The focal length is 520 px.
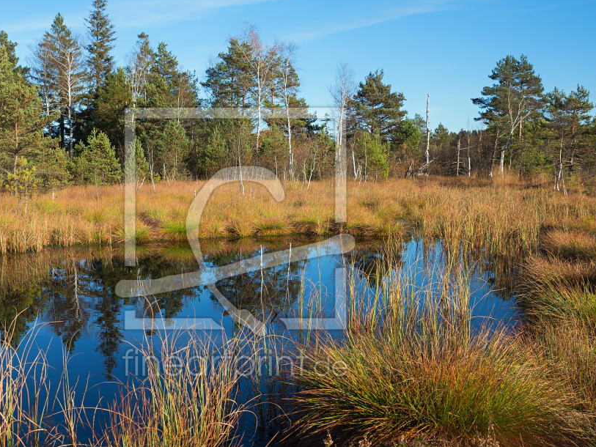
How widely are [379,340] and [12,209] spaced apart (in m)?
12.3

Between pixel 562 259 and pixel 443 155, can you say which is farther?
pixel 443 155

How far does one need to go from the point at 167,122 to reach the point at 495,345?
2253cm

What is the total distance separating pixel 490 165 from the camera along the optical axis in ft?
105

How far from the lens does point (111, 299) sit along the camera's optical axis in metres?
7.21

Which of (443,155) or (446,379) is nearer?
(446,379)

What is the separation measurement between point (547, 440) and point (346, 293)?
7.73ft

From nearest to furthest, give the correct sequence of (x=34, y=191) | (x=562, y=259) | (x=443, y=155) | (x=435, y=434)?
1. (x=435, y=434)
2. (x=562, y=259)
3. (x=34, y=191)
4. (x=443, y=155)

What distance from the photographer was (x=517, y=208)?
1266 cm

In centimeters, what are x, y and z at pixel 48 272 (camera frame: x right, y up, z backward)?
(-449, -89, -886)

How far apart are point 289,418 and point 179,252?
8657 mm

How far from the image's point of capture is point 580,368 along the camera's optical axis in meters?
3.61

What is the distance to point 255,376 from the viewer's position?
4013 mm

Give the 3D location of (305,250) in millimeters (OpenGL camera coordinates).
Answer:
(142, -610, -11802)

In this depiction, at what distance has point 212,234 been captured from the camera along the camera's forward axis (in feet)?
43.7

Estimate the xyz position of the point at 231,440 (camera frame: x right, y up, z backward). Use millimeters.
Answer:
(-403, -1313, -3051)

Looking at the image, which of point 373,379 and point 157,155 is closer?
point 373,379

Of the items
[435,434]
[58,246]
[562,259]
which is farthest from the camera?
[58,246]

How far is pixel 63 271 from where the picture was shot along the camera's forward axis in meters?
9.04

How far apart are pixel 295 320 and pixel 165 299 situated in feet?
8.42

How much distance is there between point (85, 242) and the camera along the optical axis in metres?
12.0

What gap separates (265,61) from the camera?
74.2 ft

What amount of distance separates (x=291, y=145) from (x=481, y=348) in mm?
20013
